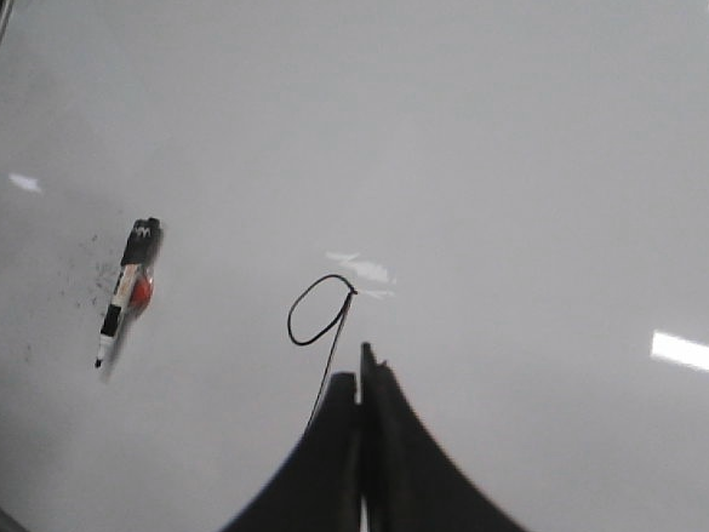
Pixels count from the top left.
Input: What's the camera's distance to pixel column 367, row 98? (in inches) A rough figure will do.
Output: 19 in
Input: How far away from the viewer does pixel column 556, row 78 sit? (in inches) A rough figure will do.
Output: 16 in
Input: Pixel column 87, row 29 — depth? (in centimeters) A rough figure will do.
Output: 67 cm
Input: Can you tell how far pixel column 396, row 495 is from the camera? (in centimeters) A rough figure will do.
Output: 7 cm
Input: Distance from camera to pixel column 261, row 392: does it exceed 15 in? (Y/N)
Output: Y
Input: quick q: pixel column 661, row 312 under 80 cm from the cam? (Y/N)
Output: Y
